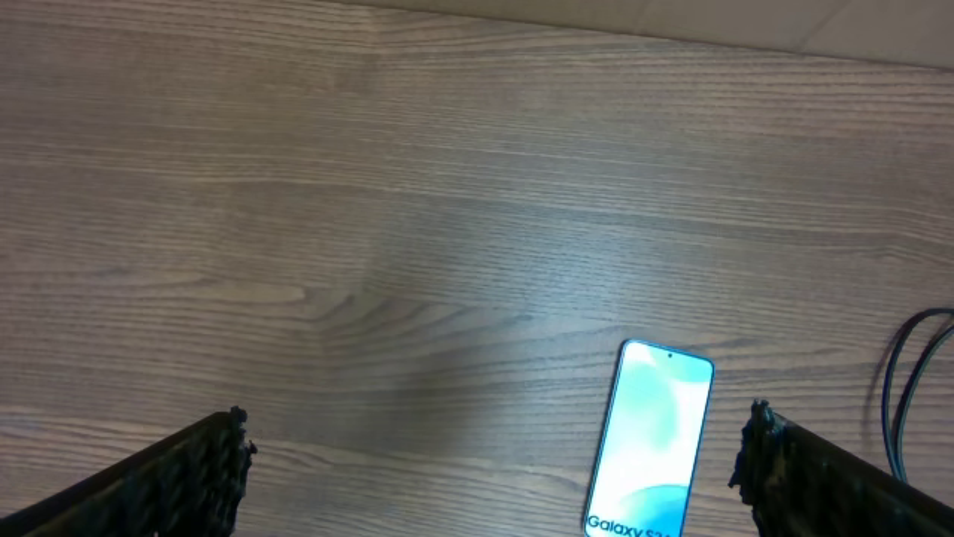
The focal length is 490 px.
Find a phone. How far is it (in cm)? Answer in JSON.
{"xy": [647, 439], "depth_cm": 37.9}
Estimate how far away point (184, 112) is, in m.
0.414
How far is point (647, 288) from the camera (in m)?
0.401
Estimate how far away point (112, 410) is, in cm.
38.6
